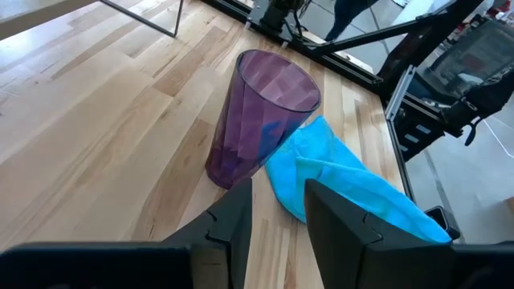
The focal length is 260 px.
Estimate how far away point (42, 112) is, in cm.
29.9
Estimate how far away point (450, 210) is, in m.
2.114
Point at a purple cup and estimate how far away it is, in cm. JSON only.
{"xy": [258, 112], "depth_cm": 23.5}
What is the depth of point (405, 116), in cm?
76.7
